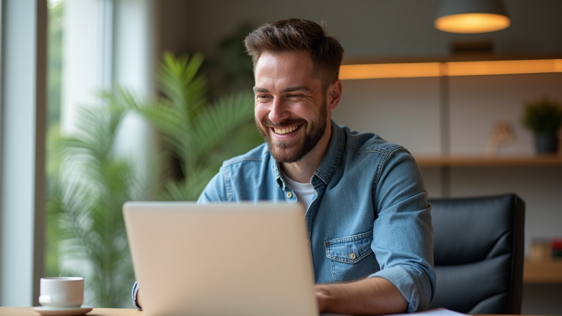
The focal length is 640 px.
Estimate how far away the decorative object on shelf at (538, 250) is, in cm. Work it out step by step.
Edge pixels: (540, 237), (540, 261)
Actual size ≈ 14.4 cm
Size in pixels = 261 - 237 = 24 px
Depth = focal length × actual size / size in pixels = 640 × 14.4 / 24 = 384.0 cm
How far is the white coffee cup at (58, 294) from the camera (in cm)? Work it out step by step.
Edge pixels: (40, 292), (83, 292)
Actual size ≈ 8.1 cm
Size in pixels = 83 - 40 = 43 px
Depth = focal length × actual size / size in pixels = 640 × 8.1 / 43 = 120.6 cm
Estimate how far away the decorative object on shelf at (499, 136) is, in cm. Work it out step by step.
Edge pixels: (496, 121), (496, 154)
Actual size ≈ 21.7 cm
Size in pixels = 154 - 121 = 33 px
Depth = focal length × actual size / size in pixels = 640 × 21.7 / 33 = 420.8 cm
